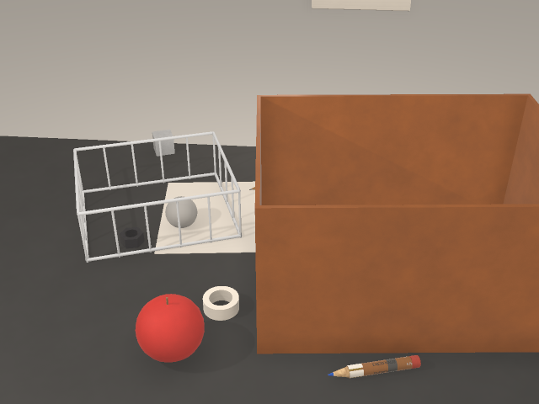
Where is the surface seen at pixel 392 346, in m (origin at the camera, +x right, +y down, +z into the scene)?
(0.153, 0.181, 0.829)

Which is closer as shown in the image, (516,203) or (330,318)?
(330,318)

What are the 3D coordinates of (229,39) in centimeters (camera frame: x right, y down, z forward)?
(-22.2, -90.6, 367.9)

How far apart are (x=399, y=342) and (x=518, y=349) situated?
0.15m

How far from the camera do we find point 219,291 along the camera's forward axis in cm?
91.1

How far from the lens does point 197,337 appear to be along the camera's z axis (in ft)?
2.62

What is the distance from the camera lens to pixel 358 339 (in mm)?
822

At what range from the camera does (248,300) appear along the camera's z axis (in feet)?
3.02

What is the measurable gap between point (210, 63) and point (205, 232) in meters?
2.44

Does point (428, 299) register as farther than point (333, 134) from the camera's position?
No

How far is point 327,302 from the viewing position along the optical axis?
789 millimetres

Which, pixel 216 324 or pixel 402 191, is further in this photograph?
pixel 402 191

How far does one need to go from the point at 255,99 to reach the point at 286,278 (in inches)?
90.39

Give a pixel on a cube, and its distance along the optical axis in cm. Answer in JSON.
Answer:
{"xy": [165, 145], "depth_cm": 126.0}

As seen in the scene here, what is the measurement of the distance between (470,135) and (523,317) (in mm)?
310

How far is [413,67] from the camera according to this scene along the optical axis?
3.32 metres

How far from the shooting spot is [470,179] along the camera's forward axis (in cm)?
104.2

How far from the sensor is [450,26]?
3.86 m
